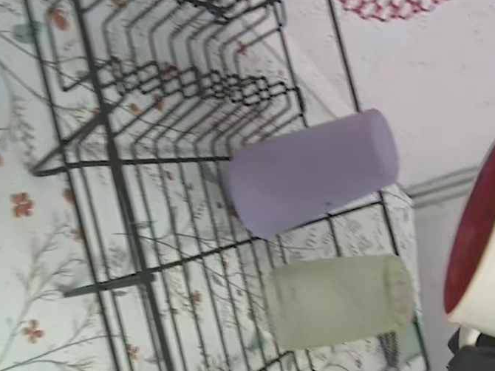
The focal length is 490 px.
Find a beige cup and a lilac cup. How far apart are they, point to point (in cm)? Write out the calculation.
Beige cup: pixel (337, 304), depth ≈ 42.5 cm
Lilac cup: pixel (311, 172), depth ≈ 41.8 cm
Gap in the image plane ≈ 10.7 cm
Depth gap = 42.5 − 41.8 = 0.7 cm
Total distance = √(gap in the image plane² + depth gap²) = √(10.7² + 0.7²) = 10.7 cm
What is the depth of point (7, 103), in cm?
34.1
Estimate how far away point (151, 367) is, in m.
0.389
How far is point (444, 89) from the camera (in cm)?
72.3
